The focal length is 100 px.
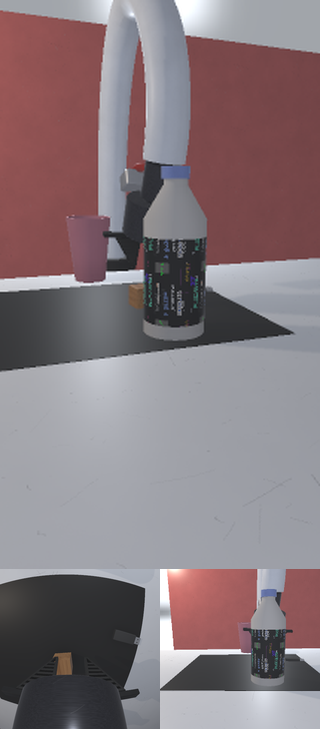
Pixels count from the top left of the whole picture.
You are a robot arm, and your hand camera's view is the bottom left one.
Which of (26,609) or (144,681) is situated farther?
(144,681)

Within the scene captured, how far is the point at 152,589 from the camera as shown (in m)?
0.127

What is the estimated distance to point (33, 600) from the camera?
0.134m

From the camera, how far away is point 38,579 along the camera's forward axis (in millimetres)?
122

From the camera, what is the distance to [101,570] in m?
0.120

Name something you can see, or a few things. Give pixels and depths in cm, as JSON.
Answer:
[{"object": "block", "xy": [64, 663], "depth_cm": 14.3}, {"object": "plug", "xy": [125, 637], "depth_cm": 15.1}]

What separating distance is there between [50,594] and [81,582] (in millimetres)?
50

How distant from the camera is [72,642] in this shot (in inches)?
6.32

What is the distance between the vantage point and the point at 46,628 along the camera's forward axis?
5.96 inches

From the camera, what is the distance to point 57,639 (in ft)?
0.520

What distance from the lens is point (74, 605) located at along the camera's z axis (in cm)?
14.0

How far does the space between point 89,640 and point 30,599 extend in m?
0.117

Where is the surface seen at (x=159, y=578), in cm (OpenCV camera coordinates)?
(15.4, -13.1, 11.8)

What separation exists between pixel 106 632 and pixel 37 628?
111mm

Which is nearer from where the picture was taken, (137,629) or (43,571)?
(43,571)

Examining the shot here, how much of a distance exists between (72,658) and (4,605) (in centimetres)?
15.4

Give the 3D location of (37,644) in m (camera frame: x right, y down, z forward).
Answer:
(-0.071, -0.008, 0.161)

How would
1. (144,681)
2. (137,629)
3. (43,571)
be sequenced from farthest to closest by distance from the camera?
(144,681) → (137,629) → (43,571)
